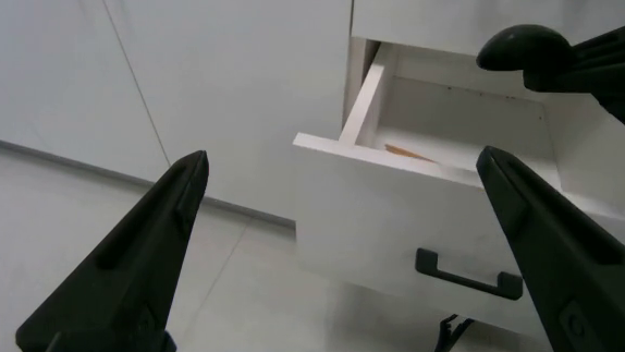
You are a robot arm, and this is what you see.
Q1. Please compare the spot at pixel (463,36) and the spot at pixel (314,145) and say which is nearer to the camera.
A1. The spot at pixel (314,145)

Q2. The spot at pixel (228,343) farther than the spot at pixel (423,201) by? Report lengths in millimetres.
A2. 383 mm

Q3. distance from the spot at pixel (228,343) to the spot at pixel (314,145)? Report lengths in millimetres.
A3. 551 mm

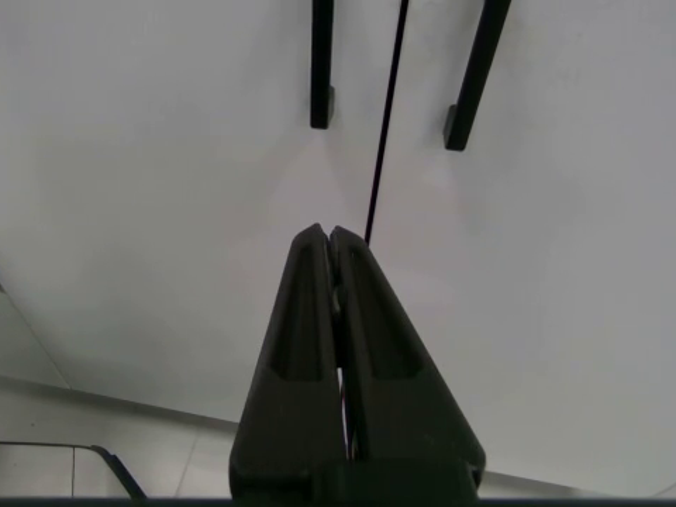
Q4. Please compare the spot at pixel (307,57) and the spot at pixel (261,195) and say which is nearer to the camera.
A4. The spot at pixel (307,57)

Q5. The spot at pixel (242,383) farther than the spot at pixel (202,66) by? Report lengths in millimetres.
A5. 280 mm

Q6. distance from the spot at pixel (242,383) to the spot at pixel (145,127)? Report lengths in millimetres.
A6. 348 mm

